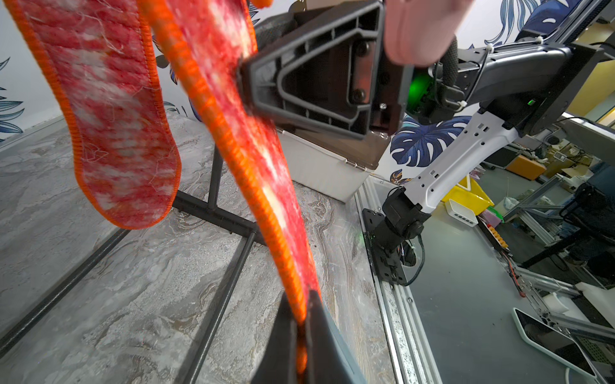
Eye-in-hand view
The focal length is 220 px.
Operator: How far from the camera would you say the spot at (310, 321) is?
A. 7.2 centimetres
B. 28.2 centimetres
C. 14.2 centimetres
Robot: A
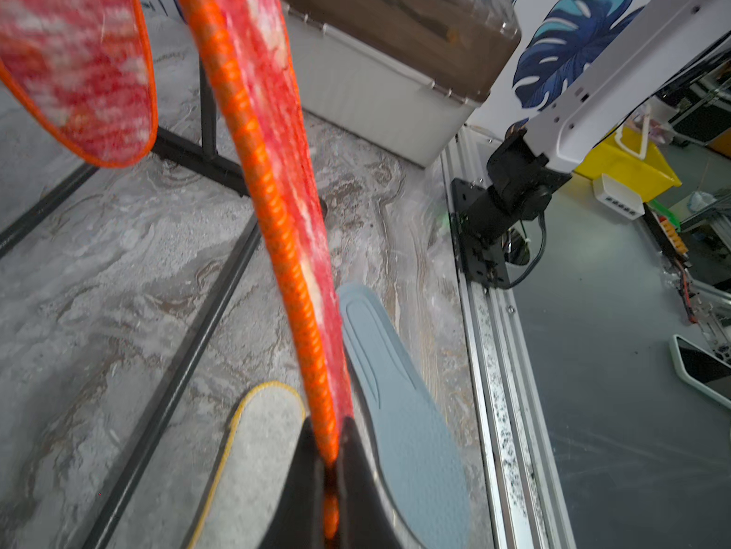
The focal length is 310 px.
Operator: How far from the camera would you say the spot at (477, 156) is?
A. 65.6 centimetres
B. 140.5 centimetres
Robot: A
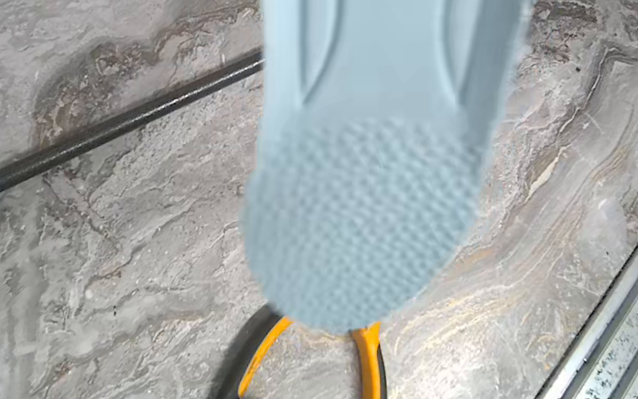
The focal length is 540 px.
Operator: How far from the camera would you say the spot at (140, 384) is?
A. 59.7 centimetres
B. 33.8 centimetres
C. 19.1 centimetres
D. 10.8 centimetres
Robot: B
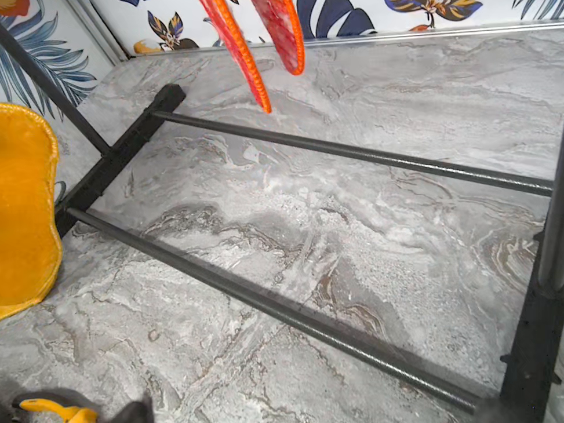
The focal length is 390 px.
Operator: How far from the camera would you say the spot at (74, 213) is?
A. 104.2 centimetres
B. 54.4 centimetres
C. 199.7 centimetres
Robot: B
